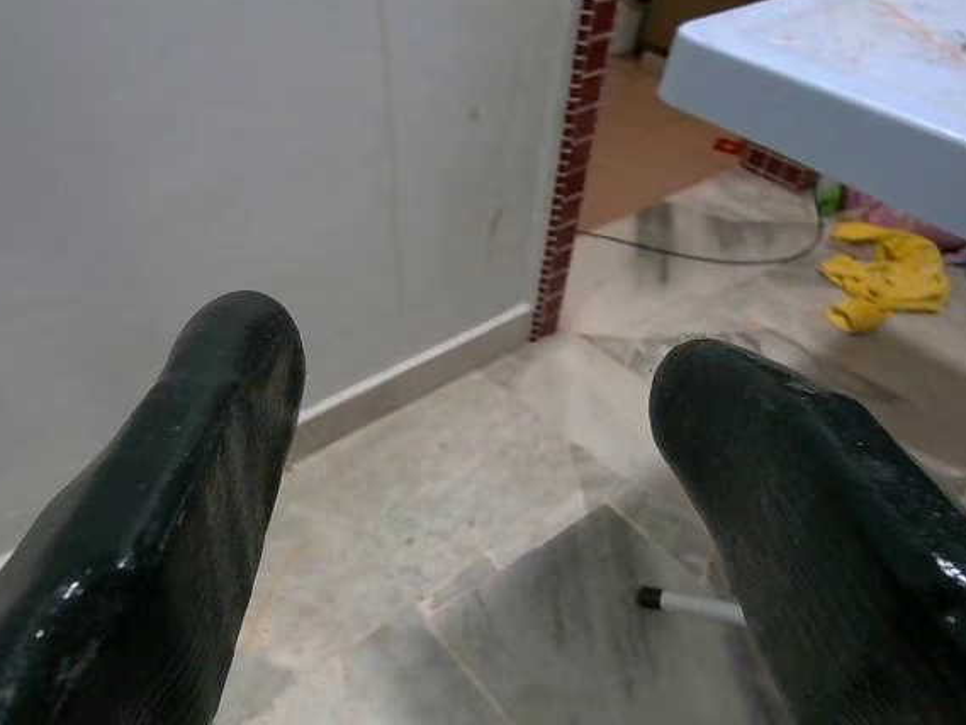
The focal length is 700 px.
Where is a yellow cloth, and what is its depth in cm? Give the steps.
Location: (887, 275)
Opposite edges: (831, 281), (941, 257)
Size in pixels = √((941 - 831)² + (281 - 257)²) = 113 px
Physical size ≈ 23.6 cm
Depth = focal length · physical size / size in pixels = 700 · 23.6 / 113 = 146.2 cm
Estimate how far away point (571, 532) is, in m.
1.004
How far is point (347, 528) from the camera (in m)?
0.992
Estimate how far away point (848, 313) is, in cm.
137.1
